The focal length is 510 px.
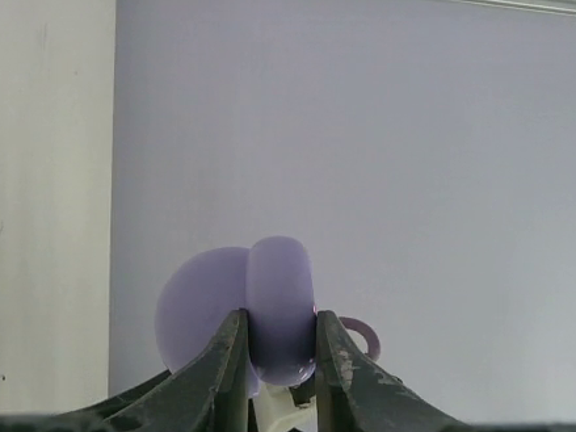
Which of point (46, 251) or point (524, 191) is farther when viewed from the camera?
point (524, 191)

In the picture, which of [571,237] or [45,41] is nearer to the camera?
[45,41]

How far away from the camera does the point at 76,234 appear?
0.561 meters

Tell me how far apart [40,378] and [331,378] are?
44.3cm

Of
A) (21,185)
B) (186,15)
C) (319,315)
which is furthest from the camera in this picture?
(186,15)

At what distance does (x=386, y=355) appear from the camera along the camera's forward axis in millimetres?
857

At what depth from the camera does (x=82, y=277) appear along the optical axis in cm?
58.6

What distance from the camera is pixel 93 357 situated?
2.168 feet

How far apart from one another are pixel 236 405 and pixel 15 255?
14.56 inches

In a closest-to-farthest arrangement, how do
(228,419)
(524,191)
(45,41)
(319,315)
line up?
(228,419) → (319,315) → (45,41) → (524,191)

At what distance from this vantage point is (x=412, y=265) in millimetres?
850

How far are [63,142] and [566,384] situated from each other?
2.971 ft

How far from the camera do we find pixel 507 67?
846mm

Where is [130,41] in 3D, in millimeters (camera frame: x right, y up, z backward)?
(-234, 258, -777)

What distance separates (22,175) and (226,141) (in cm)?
42.6

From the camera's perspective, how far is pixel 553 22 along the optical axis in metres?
0.849

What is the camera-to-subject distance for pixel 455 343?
86.9 centimetres

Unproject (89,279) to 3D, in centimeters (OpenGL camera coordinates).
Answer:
(-24.2, -7.7, -62.2)

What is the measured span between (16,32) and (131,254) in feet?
1.518

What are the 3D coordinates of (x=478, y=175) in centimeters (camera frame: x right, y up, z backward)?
(31.6, 6.7, -85.3)

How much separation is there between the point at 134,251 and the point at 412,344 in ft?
1.593

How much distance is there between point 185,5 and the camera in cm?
78.4
